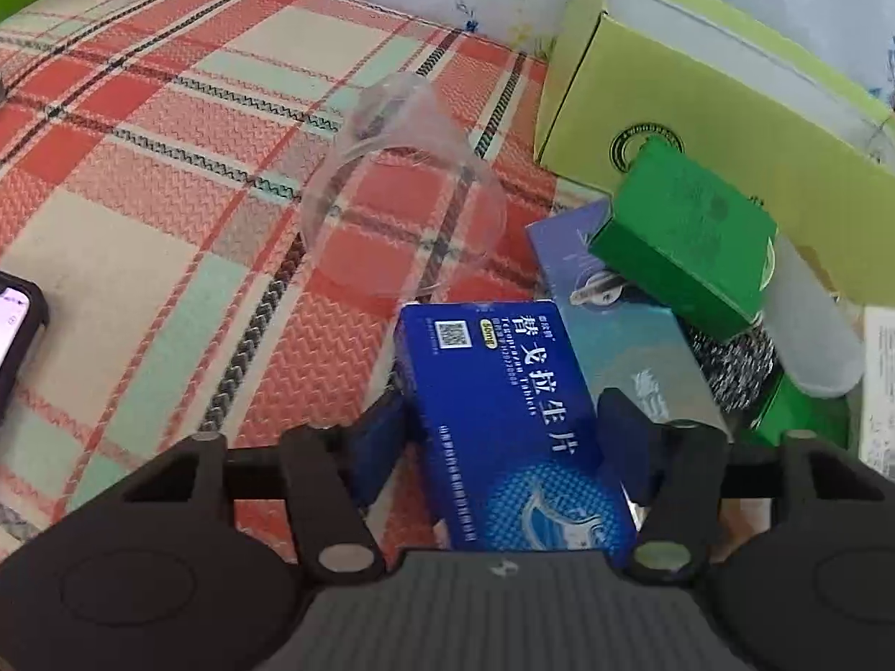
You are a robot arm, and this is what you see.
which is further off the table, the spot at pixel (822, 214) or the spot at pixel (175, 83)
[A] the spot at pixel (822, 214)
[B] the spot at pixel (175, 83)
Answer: [A]
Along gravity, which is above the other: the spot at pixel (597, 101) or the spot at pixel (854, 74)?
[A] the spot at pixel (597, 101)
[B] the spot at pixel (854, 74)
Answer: [B]
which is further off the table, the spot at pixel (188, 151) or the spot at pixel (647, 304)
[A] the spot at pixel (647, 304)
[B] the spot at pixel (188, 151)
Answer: [A]
